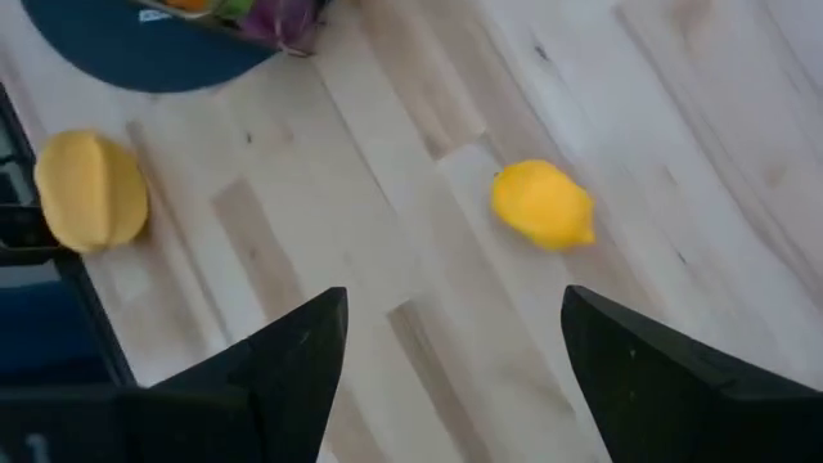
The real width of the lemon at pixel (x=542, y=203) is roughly 4 centimetres.
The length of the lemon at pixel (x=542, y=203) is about 7 centimetres.
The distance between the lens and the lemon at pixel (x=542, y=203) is 25 centimetres.
